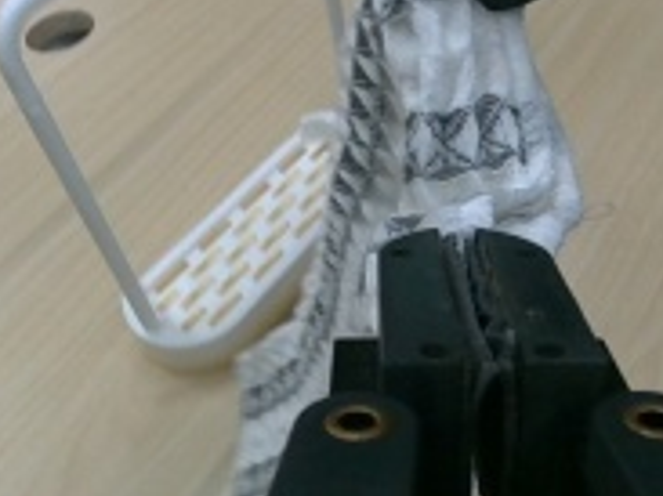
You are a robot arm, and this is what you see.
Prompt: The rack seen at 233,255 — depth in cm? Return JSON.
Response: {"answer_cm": 40.1}

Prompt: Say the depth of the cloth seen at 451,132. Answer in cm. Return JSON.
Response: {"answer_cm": 15.0}

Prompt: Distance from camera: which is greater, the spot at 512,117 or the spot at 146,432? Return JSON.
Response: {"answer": "spot at 146,432"}

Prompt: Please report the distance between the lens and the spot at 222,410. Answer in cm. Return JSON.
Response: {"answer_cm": 35.8}

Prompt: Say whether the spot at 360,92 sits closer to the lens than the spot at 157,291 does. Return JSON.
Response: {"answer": true}

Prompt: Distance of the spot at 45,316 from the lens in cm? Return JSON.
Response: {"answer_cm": 40.7}

